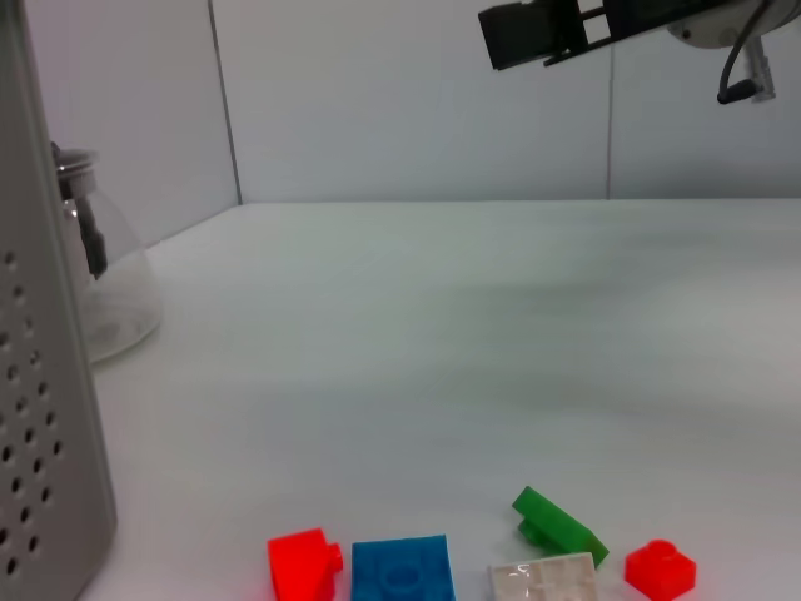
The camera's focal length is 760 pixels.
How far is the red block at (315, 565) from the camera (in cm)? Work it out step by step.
Real span ~ 2.4 cm
Opposite edges: (272, 573), (342, 561)
Span in pixels = sqrt((342 - 272)**2 + (573 - 561)**2) = 71 px
Distance from the camera = focal length * real span / span in pixels = 760 * 2.4 / 71 = 25.7 cm
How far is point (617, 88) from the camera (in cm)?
72.4
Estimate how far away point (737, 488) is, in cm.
29.1
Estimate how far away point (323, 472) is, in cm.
32.3
